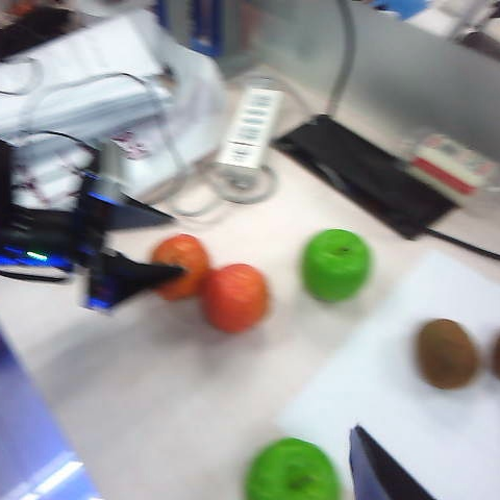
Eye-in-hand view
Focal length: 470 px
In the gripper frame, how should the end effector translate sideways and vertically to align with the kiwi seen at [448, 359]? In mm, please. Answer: 232 millimetres to the right, 245 millimetres down
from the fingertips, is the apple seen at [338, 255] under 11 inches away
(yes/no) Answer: no
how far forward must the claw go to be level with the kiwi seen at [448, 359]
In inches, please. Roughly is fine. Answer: 11 inches
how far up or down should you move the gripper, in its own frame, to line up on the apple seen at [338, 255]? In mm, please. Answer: 189 millimetres down
